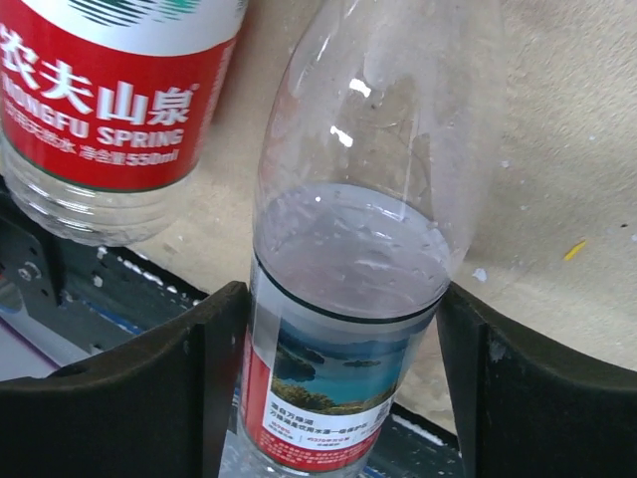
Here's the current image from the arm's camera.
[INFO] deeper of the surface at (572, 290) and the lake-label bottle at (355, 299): The surface at (572, 290)
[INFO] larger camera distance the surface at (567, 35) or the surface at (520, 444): The surface at (567, 35)
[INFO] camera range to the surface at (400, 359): 12 centimetres
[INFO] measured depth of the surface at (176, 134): 12 centimetres
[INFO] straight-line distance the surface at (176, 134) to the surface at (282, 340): 6 centimetres
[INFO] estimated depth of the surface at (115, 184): 13 centimetres
